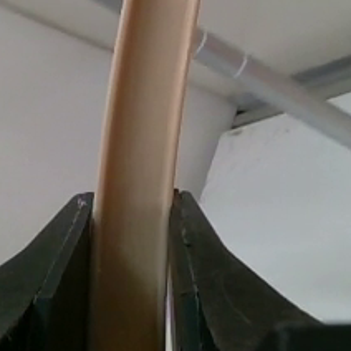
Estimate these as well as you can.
Is the spot at (45,40) more than 2000 millimeters from where the picture was taken?
no
depth of the spot at (189,183)
It's about 1068 millimeters away.
Say which is nearer to the lens: the spot at (84,167) or the spot at (136,264).
The spot at (136,264) sits closer.
Depth to the spot at (205,184), please.
Roughly 1052 millimeters from the viewpoint.
